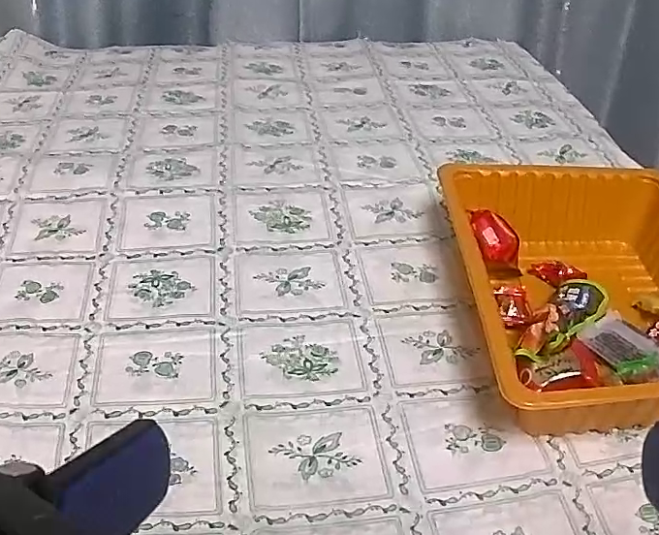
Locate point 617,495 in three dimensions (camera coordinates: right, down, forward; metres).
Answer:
(0.173, 0.141, 0.403)

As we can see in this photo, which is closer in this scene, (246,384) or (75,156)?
(246,384)

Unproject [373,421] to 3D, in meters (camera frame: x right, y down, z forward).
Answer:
(0.027, 0.098, 0.456)

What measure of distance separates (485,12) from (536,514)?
826mm

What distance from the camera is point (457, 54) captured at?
0.974m

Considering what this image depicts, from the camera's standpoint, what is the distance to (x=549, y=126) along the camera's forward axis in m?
0.802

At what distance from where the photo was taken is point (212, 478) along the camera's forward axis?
416mm

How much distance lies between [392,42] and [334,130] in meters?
0.370

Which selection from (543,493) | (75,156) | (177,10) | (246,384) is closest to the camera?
(543,493)

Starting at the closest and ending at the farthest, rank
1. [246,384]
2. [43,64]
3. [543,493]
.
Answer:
1. [543,493]
2. [246,384]
3. [43,64]

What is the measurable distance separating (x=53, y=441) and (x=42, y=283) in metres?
0.166

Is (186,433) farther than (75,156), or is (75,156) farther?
(75,156)

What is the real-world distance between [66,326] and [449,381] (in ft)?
0.924

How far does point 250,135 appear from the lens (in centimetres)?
75.7

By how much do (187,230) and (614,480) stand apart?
396 mm

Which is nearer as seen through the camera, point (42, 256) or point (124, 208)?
point (42, 256)

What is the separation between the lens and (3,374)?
1.550 feet

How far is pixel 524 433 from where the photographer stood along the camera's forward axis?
44.4 centimetres

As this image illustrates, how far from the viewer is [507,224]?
56.9 cm

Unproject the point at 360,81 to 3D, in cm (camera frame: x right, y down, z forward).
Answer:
(3.5, -22.9, 87.6)

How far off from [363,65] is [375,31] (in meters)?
0.174

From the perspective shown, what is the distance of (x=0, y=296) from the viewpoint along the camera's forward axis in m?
0.539

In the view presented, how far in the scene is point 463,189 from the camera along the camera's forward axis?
1.945ft
